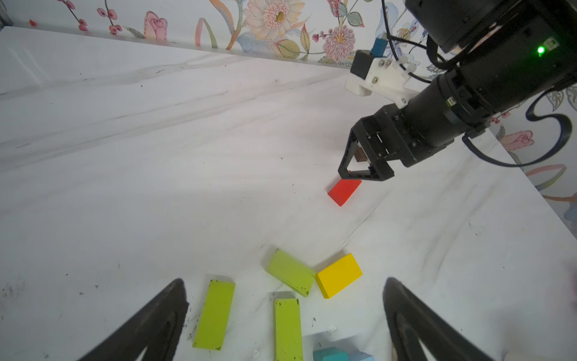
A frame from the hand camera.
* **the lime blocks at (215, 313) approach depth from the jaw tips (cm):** 8
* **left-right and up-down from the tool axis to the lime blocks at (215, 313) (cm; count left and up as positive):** [+8, -14]
